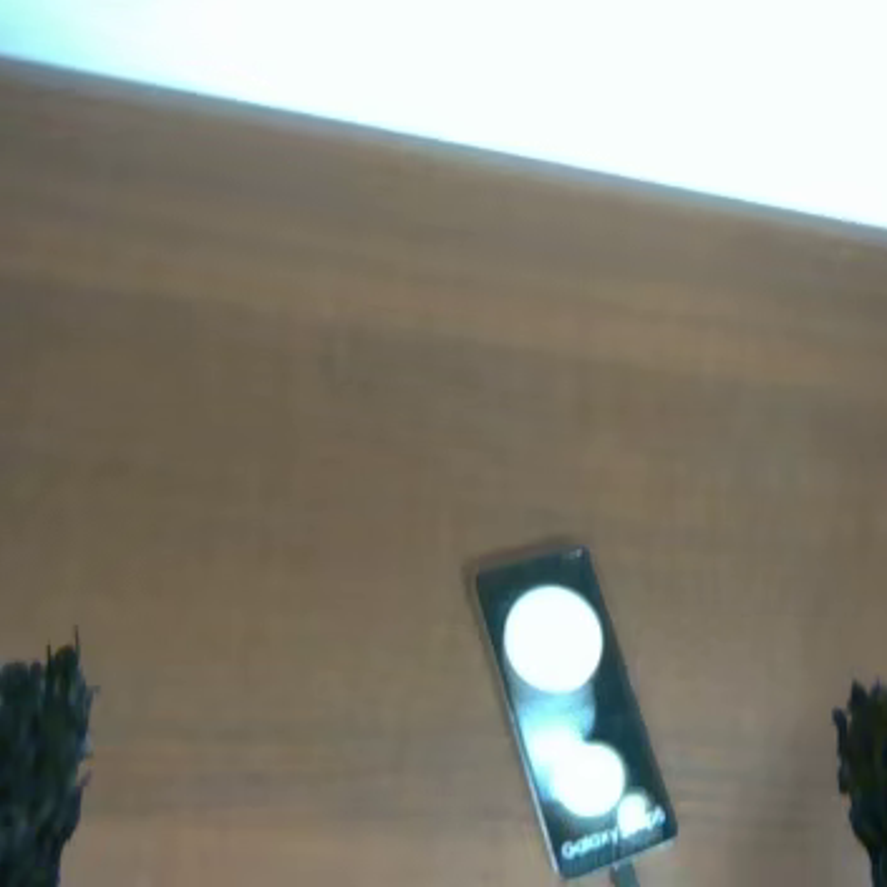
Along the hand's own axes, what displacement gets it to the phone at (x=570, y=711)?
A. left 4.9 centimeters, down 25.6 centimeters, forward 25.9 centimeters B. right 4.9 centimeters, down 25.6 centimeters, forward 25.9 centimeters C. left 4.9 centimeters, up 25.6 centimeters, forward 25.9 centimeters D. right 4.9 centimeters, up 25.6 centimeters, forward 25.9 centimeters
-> B.
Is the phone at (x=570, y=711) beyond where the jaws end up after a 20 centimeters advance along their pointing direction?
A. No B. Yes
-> B.
